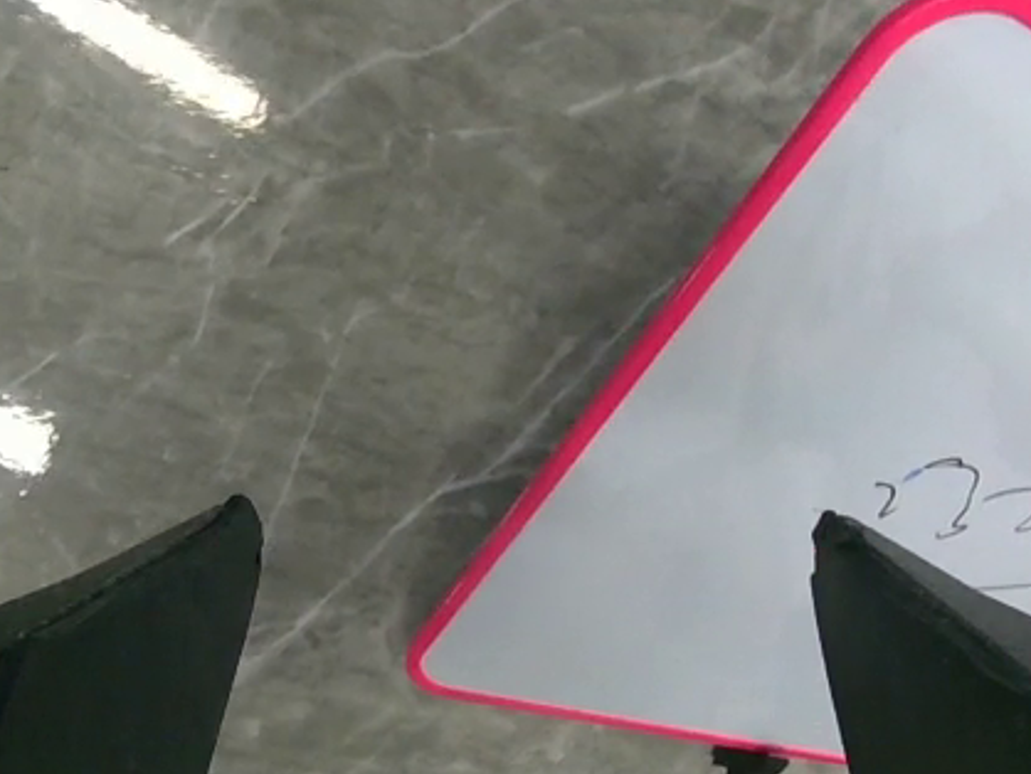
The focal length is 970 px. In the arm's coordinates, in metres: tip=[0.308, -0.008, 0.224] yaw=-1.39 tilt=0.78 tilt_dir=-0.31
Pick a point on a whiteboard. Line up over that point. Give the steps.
Whiteboard: pixel (1022, 316)
Spot straight below the gripper: (302, 349)
Offset right in the image ≈ 0.163 m
Offset up in the image ≈ 0.022 m
Image right, in the arm's axes = (cos(yaw), sin(yaw)) = (cos(-1.39), sin(-1.39)) = (0.180, -0.984)
Image up, in the arm's axes = (-sin(yaw), cos(yaw)) = (0.984, 0.180)
Move = offset right * image right + offset up * image up = 0.163 * (0.180, -0.984) + 0.022 * (0.984, 0.180) = (0.051, -0.156) m
Target = tip + move = (0.308, -0.008) + (0.051, -0.156) = (0.359, -0.164) m
Distance to move = sqrt(0.051^2 + (-0.156)^2) = 0.164 m
Already lined up (within 0.02 m)? 0.164 >= 0.02, so no
